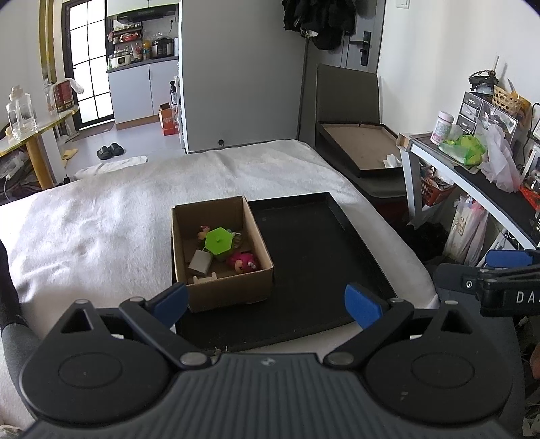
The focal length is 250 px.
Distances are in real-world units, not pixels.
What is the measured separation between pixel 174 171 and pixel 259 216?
1.242 ft

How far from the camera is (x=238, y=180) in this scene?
0.749m

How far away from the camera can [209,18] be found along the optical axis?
3.841 ft

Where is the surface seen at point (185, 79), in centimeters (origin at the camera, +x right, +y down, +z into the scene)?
(-53.7, -96.0, 139.8)

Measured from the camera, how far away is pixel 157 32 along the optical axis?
2.086 metres

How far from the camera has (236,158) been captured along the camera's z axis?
2.792ft

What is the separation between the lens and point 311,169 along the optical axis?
2.616 feet

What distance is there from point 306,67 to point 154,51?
1.847 meters

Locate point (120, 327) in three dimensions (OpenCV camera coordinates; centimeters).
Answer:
(-5.6, 3.9, 7.8)

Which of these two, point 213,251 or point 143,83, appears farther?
point 143,83

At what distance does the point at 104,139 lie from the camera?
217.8 centimetres

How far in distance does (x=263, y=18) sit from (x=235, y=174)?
4.351 feet

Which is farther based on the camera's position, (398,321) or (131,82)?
(131,82)

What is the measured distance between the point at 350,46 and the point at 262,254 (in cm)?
135.3

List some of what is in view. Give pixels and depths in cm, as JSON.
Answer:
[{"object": "white blanket", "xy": [101, 216], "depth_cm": 59.9}, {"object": "grey block", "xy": [200, 262], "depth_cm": 45.7}, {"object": "pink toy", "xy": [242, 262], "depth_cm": 43.9}, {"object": "cardboard box", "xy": [219, 250], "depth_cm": 44.8}, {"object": "black tray", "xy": [324, 243], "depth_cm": 54.9}]

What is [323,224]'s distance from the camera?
23.44 inches

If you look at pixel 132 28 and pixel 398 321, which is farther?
pixel 132 28

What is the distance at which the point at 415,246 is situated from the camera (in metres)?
0.811
